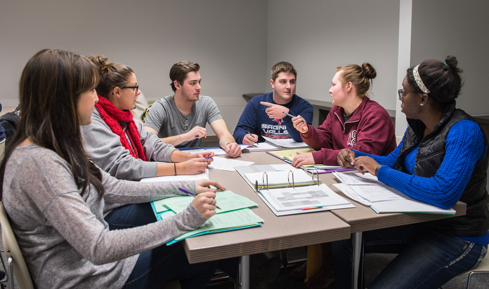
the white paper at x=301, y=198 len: 0.3 m
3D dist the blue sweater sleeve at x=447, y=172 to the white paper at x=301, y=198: 0.5 m
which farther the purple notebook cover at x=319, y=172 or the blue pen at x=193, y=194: the purple notebook cover
